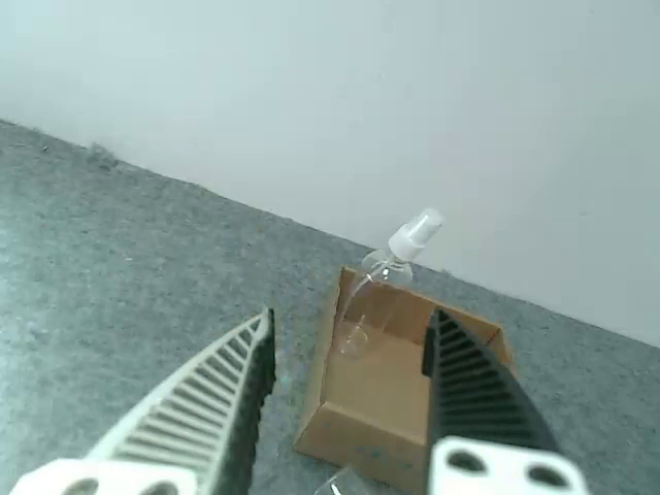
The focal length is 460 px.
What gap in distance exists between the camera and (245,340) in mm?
113

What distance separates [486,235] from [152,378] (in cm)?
44.3

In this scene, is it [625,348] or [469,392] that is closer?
[469,392]

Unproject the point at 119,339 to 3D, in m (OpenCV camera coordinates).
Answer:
(-0.170, 0.072, 0.379)

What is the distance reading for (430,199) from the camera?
59.1 cm

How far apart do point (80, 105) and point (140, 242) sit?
230 millimetres

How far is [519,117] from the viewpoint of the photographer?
514mm

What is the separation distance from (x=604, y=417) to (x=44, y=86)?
29.87 inches

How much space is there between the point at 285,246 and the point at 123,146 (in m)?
0.255

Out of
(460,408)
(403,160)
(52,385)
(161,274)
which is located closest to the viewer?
(460,408)

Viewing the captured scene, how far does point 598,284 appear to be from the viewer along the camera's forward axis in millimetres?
635

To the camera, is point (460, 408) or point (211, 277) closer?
point (460, 408)

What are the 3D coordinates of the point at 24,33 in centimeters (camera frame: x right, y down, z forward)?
(-34.4, -24.7, 52.4)

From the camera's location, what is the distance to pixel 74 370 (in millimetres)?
344

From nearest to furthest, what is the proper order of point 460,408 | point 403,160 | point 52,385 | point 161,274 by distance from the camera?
point 460,408, point 52,385, point 161,274, point 403,160

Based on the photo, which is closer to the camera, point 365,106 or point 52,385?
point 52,385

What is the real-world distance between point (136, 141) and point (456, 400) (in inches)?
23.36

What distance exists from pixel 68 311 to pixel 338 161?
33.8cm

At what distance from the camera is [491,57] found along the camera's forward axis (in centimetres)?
48.0

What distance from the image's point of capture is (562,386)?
0.537 metres

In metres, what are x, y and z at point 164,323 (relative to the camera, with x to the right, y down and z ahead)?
(-0.143, 0.063, 0.406)

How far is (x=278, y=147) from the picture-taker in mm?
574

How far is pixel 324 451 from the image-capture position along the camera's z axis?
34.5cm
